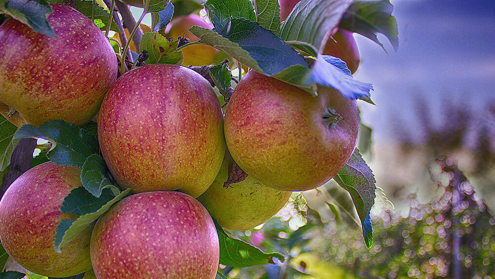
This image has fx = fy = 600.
How far away from the viewer does the apple leaf @ (252, 46) sit (inches)?
approximately 13.0 inches
How far away from the viewer does the apple @ (48, 70) sit (inches)?
approximately 13.3 inches
How far away from the viewer does the yellow-green apple @ (162, 130) sit (inches)?
approximately 13.3 inches
